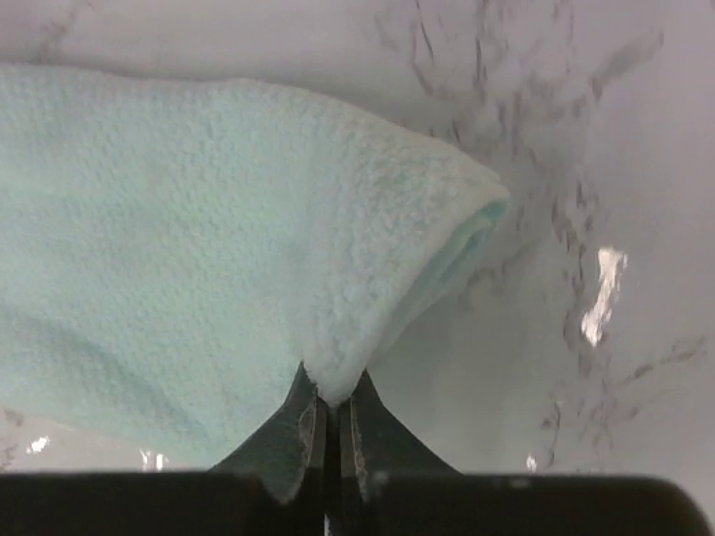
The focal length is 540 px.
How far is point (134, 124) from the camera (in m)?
0.176
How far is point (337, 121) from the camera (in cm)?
14.7
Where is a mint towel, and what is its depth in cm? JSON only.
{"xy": [140, 256], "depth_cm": 18.7}
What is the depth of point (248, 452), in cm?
8.5
